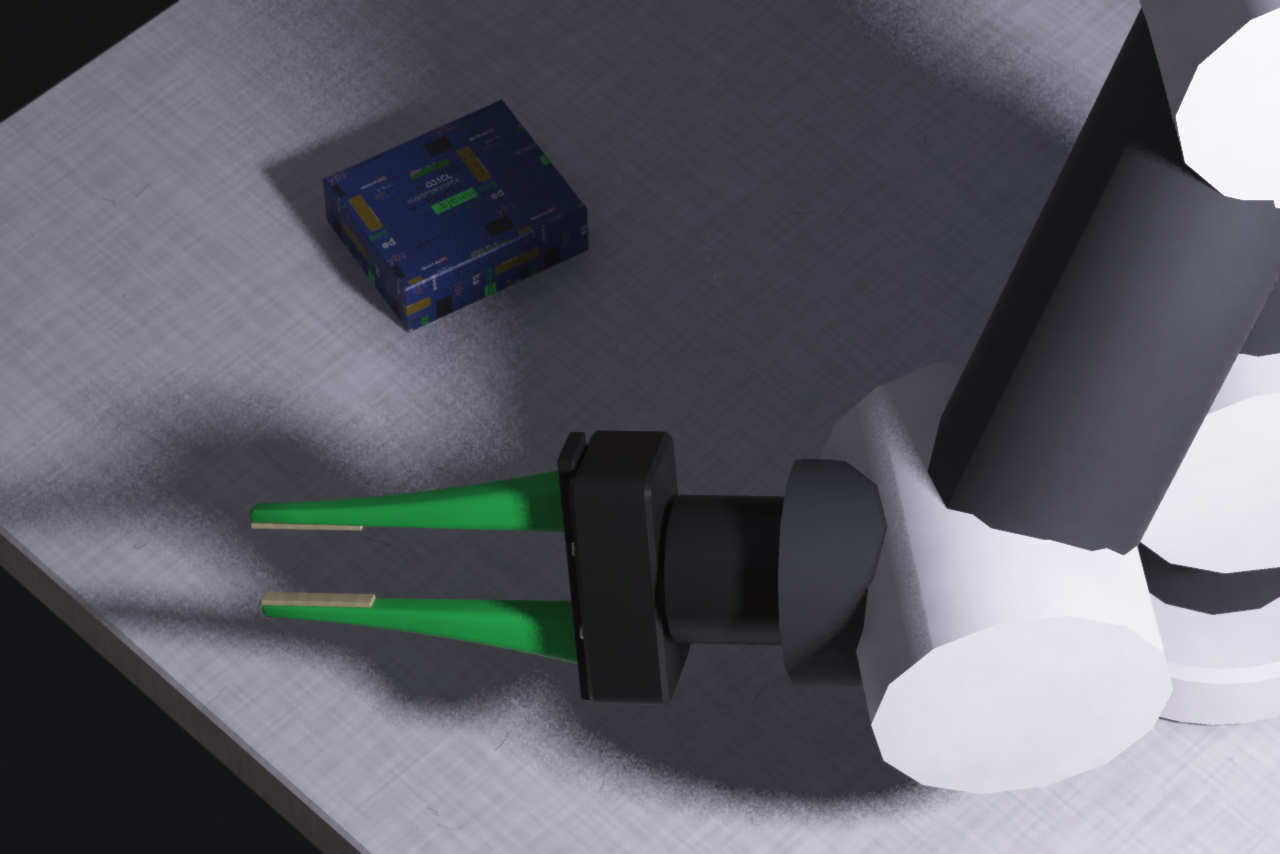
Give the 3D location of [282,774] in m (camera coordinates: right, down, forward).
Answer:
(-0.135, 0.131, 1.701)

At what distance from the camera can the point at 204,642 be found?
68.48 inches

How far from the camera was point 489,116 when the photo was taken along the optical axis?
186.8cm

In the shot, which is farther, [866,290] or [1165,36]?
[866,290]

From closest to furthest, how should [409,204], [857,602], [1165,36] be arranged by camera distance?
[1165,36] → [857,602] → [409,204]

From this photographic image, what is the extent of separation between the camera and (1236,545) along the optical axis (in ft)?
5.362

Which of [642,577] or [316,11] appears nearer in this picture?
[642,577]

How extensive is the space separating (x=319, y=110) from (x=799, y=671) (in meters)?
0.430

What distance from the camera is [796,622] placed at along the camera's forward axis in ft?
5.174

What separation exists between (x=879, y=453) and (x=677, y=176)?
32.5cm

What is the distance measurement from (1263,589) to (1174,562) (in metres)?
0.067

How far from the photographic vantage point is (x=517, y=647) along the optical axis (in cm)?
164.2

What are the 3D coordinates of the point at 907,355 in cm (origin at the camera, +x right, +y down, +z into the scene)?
(10.8, -2.9, 182.2)

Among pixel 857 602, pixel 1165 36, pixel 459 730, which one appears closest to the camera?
pixel 1165 36

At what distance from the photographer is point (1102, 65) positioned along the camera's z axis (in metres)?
1.919

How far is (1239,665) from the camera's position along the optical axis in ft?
5.523

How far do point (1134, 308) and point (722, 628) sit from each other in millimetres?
202

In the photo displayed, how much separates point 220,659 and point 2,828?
0.865m

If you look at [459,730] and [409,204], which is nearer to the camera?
[459,730]

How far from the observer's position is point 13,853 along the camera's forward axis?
100.54 inches

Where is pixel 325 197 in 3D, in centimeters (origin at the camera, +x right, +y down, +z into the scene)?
(-13.0, -9.5, 185.7)

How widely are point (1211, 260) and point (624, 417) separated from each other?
37.3 centimetres

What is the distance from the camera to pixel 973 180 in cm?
188.0
